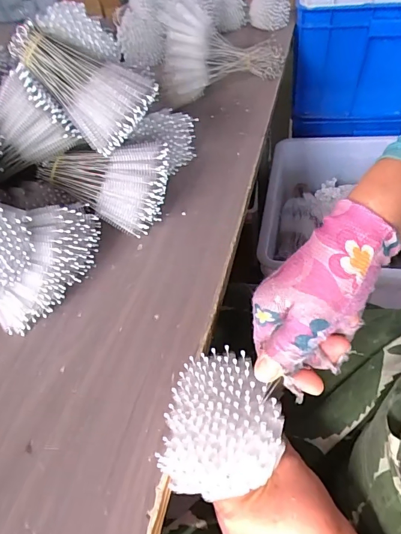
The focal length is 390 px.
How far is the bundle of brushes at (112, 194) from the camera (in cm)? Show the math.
Edges: (37, 174), (168, 174)
Real span ≈ 15.2 cm
Span in pixels = 168 - 37 = 131 px
Depth = focal length * real span / span in pixels = 390 * 15.2 / 131 = 45.3 cm
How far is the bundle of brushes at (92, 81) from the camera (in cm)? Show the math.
Edges: (8, 45), (147, 111)
Real span ≈ 16.3 cm
Span in pixels = sqrt((147 - 8)^2 + (111 - 45)^2) = 154 px
Depth = focal length * real span / span in pixels = 390 * 16.3 / 154 = 41.3 cm
